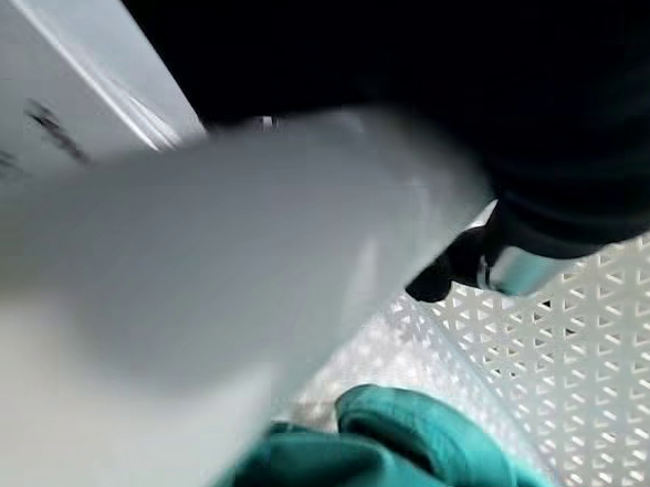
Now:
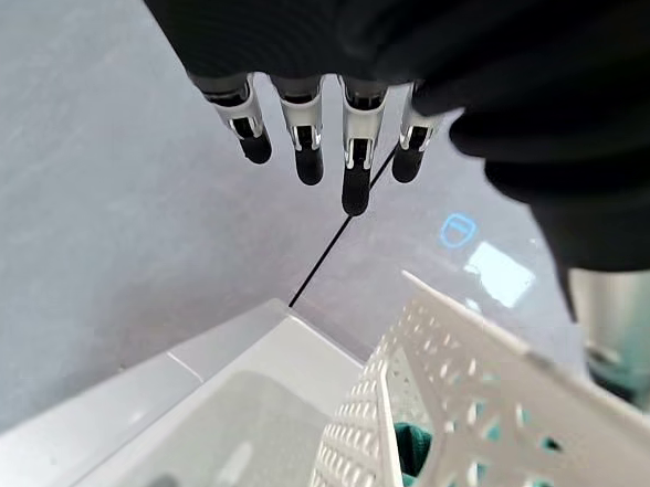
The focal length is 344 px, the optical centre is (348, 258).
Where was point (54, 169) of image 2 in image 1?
out of view
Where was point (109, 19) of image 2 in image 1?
out of view
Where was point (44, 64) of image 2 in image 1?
out of view
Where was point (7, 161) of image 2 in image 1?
out of view
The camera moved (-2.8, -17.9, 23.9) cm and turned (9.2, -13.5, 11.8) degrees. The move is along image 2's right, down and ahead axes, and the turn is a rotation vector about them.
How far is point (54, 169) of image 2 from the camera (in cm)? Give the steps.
Match in image 1: out of view, so can't triangulate
Depth by eye ≈ 49.3 cm
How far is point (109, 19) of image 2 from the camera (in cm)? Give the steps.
Match in image 1: out of view, so can't triangulate
Depth by eye ≈ 49.4 cm
